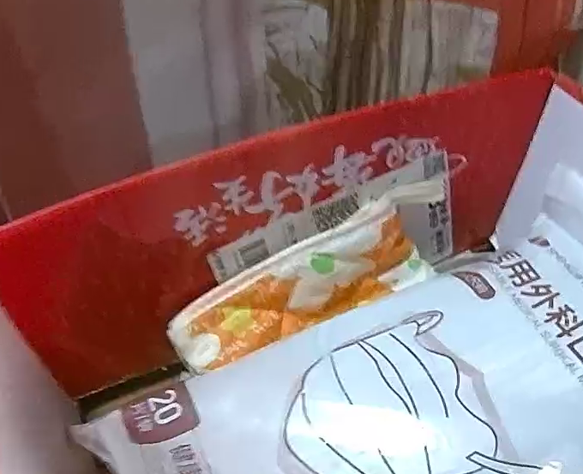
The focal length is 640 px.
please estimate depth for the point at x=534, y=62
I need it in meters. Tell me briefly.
Along the camera's viewing axis, the point at x=534, y=62 is 0.477 m out.
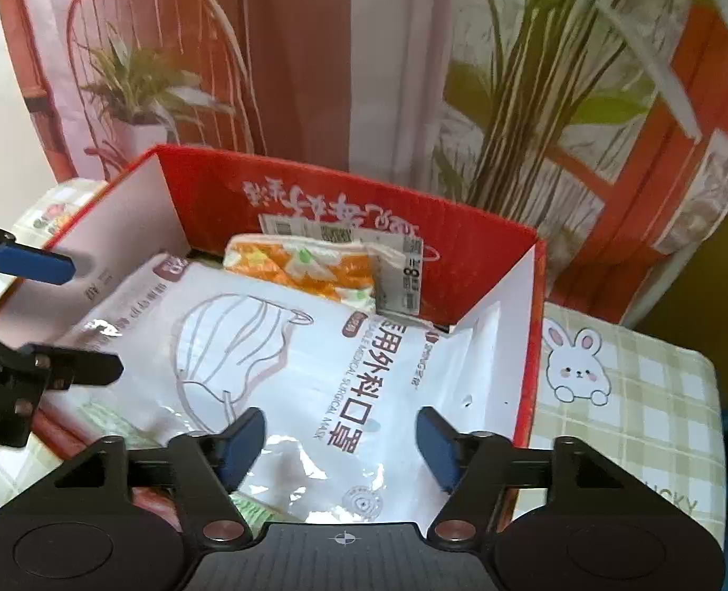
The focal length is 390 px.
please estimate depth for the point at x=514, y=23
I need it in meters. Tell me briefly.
Along the camera's viewing axis, the point at x=514, y=23 is 0.264 m out.
